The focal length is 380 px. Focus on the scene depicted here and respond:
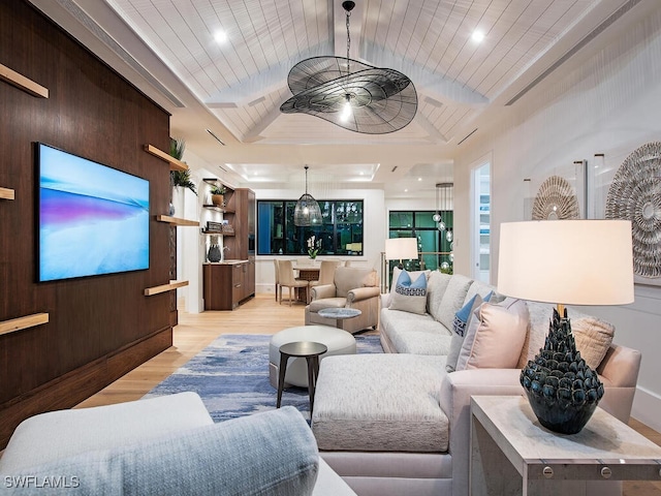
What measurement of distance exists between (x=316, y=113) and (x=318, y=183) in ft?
19.9

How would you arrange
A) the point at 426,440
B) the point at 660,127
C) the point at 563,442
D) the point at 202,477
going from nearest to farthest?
the point at 202,477 → the point at 563,442 → the point at 426,440 → the point at 660,127

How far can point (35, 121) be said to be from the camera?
2.38m

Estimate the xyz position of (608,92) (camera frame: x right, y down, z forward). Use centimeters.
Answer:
(207, -116, 285)

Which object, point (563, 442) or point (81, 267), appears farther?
point (81, 267)

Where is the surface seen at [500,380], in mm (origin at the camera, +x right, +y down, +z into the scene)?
(725, 567, 1635)

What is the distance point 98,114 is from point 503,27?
10.7ft

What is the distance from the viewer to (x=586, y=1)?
7.95ft

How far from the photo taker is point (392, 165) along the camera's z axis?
6918 mm

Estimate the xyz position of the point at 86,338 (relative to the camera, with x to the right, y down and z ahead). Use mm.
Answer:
(-1816, 672, 2846)

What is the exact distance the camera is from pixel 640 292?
2.57 m

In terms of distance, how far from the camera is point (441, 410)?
5.49 feet

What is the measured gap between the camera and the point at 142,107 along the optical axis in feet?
11.8

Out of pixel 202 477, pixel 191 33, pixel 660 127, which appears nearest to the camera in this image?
pixel 202 477

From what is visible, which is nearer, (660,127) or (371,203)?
(660,127)

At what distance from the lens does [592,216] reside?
3.00 m

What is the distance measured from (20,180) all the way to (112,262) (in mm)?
985

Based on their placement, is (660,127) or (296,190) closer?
(660,127)

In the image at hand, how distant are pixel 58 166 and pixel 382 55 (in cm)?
333

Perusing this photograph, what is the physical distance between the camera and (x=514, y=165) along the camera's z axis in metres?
4.26

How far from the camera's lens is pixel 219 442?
0.55m

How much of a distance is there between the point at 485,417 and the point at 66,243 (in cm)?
274

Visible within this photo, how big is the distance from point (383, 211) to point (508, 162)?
196 inches
